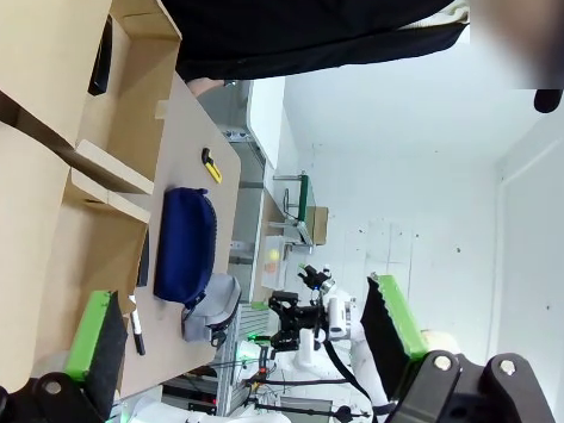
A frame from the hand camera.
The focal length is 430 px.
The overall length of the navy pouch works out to 0.213 m.
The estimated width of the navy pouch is 0.104 m.
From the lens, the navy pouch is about 0.826 m away.
